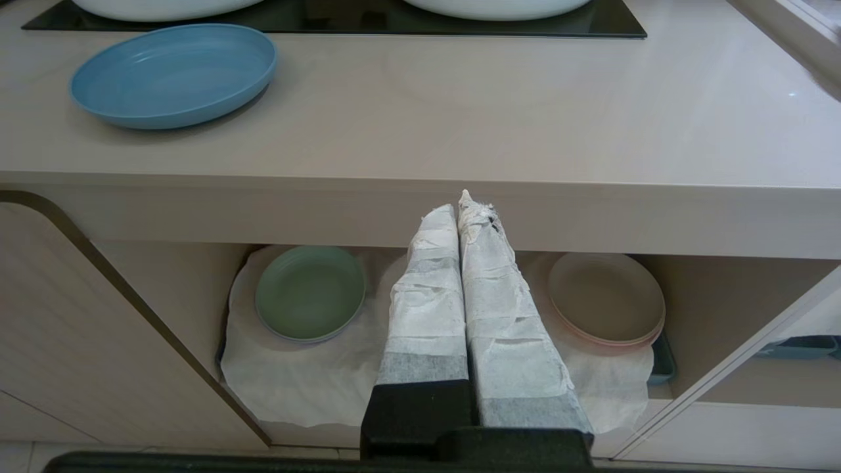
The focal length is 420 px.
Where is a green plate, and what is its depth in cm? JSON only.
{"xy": [309, 292], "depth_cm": 75.9}
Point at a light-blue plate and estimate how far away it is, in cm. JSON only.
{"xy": [173, 73], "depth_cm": 44.1}
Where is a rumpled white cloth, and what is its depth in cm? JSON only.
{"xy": [309, 382], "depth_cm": 70.2}
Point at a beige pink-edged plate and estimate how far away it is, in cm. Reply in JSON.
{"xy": [605, 296], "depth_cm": 72.5}
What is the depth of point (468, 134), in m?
0.37
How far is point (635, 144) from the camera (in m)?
0.36
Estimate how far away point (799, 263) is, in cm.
45.7
